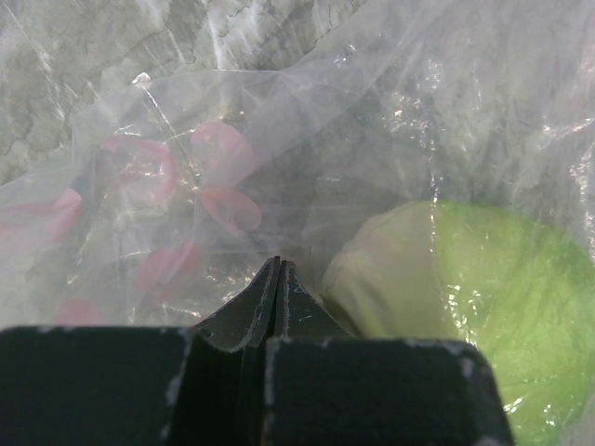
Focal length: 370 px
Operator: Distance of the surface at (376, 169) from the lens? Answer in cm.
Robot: About 16.1 cm.
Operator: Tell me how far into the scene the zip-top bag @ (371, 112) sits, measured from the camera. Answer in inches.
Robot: It's 6.0 in away.
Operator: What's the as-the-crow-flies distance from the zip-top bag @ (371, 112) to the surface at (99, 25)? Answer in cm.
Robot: I'd say 11.2 cm.
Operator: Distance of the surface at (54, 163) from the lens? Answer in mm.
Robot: The depth is 149 mm.
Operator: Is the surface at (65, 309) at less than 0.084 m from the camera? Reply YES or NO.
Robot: NO.
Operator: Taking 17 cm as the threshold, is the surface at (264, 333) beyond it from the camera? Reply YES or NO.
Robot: NO.
